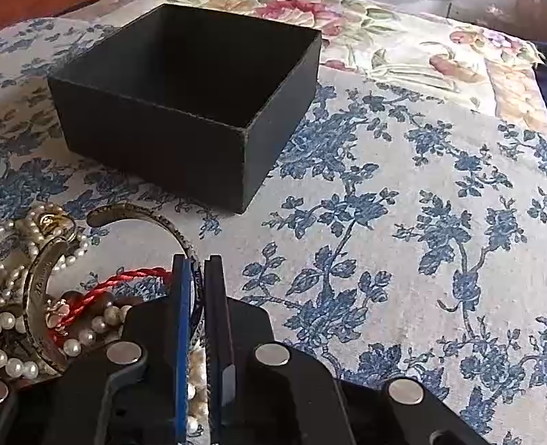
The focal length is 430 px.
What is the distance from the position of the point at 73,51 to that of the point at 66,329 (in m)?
0.295

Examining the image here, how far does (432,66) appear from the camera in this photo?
978 mm

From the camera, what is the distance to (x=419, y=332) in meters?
0.189

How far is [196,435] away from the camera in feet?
0.494

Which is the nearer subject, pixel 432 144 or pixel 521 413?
pixel 521 413

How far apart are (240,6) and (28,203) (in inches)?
44.46

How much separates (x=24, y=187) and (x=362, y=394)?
9.06 inches

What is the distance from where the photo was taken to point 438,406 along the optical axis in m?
0.070

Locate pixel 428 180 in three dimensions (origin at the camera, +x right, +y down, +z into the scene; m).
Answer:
(0.099, -0.023, 0.257)

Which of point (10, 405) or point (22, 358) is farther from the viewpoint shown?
point (22, 358)

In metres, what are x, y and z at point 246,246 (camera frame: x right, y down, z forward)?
(-0.013, 0.012, 0.216)

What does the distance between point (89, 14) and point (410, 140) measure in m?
0.997

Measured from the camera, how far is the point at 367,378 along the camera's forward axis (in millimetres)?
173

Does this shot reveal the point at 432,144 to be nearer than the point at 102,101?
No

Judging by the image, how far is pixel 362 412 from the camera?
0.250 feet

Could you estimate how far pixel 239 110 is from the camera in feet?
0.986

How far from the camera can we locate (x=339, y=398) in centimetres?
7.2

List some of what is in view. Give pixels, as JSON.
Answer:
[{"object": "red cord", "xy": [98, 292]}, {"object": "brass cuff bracelet", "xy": [43, 278]}, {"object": "open black box", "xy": [185, 105]}]
